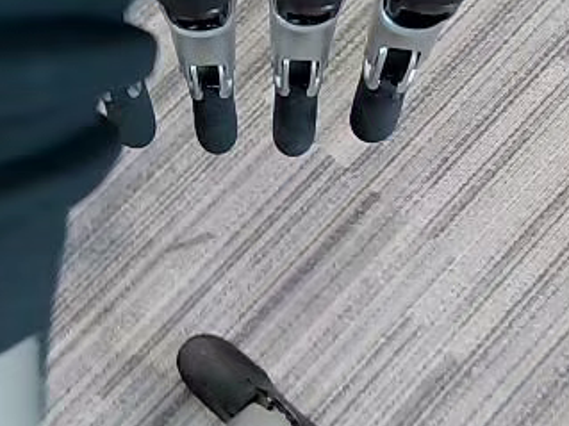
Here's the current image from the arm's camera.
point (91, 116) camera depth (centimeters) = 6
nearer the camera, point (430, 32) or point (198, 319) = point (430, 32)
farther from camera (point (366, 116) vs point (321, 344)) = point (321, 344)
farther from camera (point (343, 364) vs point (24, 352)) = point (343, 364)
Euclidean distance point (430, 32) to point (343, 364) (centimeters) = 50
